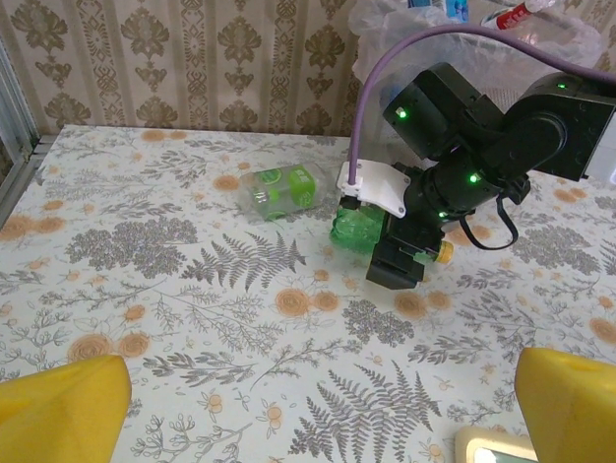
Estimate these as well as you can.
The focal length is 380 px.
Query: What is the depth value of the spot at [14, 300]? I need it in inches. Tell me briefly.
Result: The range from the camera to the spot at [14, 300] is 16.2 in.
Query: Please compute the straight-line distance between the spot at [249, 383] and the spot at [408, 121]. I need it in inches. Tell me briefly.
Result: Taking depth into account, the spot at [249, 383] and the spot at [408, 121] are 11.5 in apart.
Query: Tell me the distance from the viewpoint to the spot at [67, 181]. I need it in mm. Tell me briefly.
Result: The spot at [67, 181] has a depth from the camera of 555 mm.
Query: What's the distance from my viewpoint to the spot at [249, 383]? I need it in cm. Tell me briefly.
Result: The spot at [249, 383] has a depth from the camera of 38.1 cm.
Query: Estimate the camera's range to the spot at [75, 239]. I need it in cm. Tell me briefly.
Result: The spot at [75, 239] appears at a camera distance of 48.1 cm.
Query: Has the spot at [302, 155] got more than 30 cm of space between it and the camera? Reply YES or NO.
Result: YES
